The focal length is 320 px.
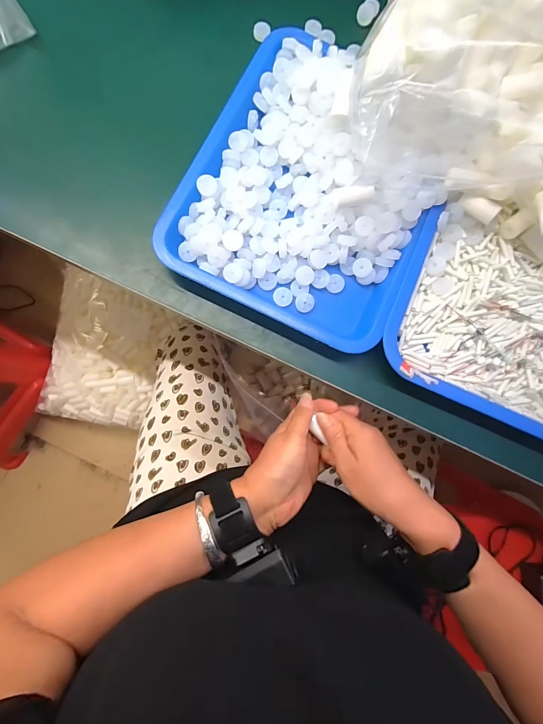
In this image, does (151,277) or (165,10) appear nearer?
(151,277)

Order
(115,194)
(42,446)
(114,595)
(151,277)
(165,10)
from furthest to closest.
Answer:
(42,446), (165,10), (115,194), (151,277), (114,595)

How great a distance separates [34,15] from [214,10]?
0.811 ft

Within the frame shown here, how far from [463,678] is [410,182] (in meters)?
0.433

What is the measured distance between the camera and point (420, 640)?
250mm

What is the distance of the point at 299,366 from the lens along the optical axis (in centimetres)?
35.7

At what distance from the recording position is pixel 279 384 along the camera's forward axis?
82.5cm

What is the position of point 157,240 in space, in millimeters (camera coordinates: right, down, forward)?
(-118, -126, 331)

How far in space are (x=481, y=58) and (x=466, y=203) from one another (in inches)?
5.17

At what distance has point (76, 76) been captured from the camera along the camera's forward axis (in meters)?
0.424

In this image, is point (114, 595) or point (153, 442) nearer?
point (114, 595)

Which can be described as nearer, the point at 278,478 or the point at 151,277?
the point at 278,478

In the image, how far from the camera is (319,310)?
0.362 meters

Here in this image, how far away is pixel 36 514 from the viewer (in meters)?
1.044

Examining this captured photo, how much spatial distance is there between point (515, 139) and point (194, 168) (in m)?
0.321

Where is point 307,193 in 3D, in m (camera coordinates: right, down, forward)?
(0.041, -0.194, 0.368)

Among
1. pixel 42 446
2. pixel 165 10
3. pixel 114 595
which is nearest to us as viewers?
pixel 114 595

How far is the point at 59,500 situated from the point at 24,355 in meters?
0.507

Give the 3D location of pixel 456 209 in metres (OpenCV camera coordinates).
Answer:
(0.202, -0.166, 0.349)

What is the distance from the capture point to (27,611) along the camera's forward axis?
227 millimetres

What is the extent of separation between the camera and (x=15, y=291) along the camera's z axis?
103.7 centimetres

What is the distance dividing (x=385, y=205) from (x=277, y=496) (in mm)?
318

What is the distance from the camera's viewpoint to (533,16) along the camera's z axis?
30.1 centimetres
